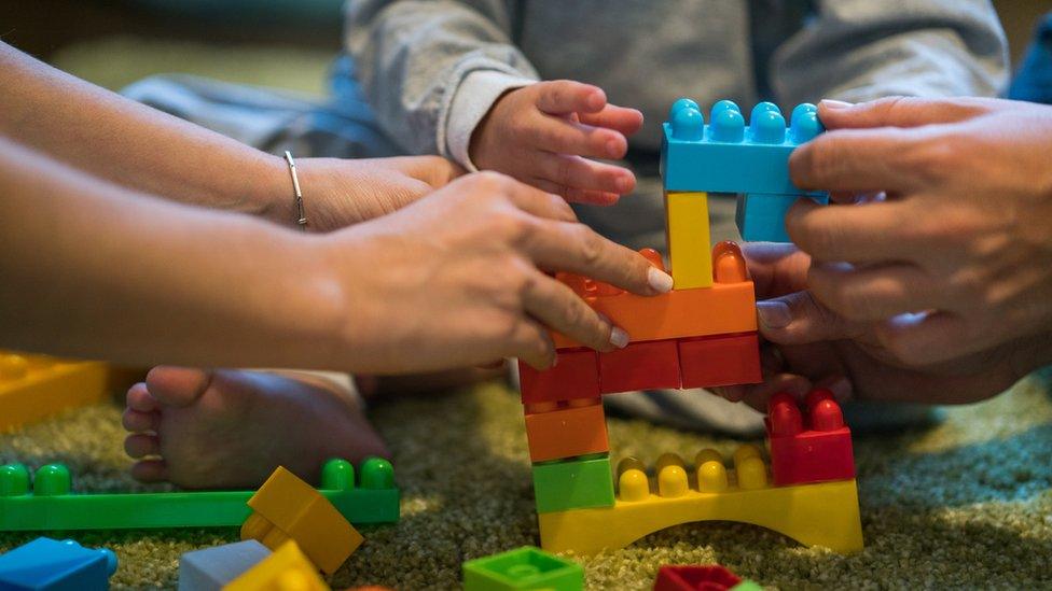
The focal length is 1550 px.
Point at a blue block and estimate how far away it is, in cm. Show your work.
Location: (734, 149)
Edges: (661, 153), (822, 129)
Apparent span = sqrt((822 - 661)**2 + (153 - 129)**2) = 163 px
Actual span ~ 6.1 cm
Depth = focal length * actual span / apparent span = 1550 * 6.1 / 163 = 58.0 cm
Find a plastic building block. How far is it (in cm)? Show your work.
Location: (709, 504)
Edges: (538, 517), (855, 501)
Apparent span = sqrt((855 - 538)**2 + (517 - 501)**2) = 317 px
Actual span ~ 12.4 cm
Depth = focal length * actual span / apparent span = 1550 * 12.4 / 317 = 60.6 cm
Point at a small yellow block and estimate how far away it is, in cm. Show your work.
Location: (300, 521)
Edges: (253, 494), (353, 551)
Apparent span = sqrt((353 - 253)**2 + (551 - 494)**2) = 115 px
Actual span ~ 4.4 cm
Depth = focal length * actual span / apparent span = 1550 * 4.4 / 115 = 59.3 cm
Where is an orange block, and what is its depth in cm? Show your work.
Location: (677, 303)
Edges: (552, 335), (755, 294)
Apparent span = sqrt((755 - 552)**2 + (335 - 294)**2) = 207 px
Actual span ~ 7.9 cm
Depth = focal length * actual span / apparent span = 1550 * 7.9 / 207 = 59.2 cm
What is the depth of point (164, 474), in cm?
66.2
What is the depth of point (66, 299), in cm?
48.7
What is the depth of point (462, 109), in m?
0.708
